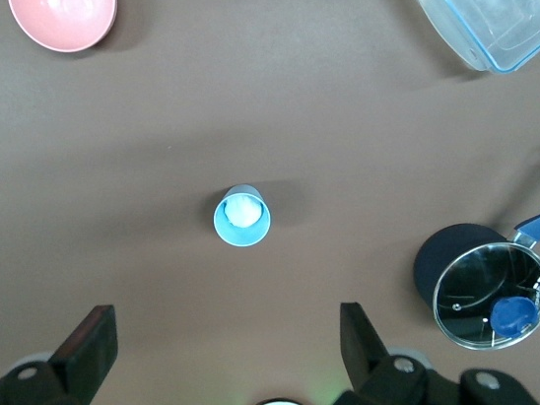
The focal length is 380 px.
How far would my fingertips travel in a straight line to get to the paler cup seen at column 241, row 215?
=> 407 mm.
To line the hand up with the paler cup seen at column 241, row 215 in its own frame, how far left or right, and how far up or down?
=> Left: 4 mm; down: 55 mm.
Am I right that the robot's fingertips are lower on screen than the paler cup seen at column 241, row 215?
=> Yes.
